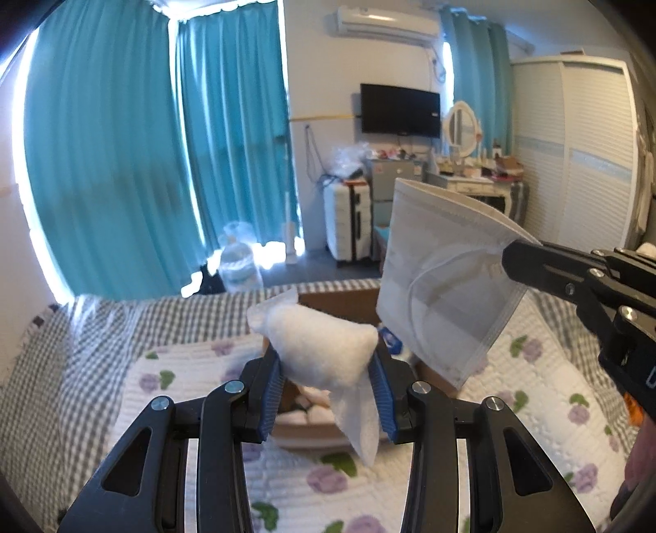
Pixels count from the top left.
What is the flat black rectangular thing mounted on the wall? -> A television
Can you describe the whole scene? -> This is a bedroom seen from above a bed, with a black gripper in front holding a soft white item over an open box. A second black gripper on the right holds a white bag-like item. In the background are long blue-green curtains, a wall-mounted TV, a suitcase, a dressing table with an oval mirror and a white wardrobe.
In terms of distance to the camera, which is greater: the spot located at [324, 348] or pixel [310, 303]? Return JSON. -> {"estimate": "pixel [310, 303]"}
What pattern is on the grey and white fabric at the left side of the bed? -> A checked gingham pattern
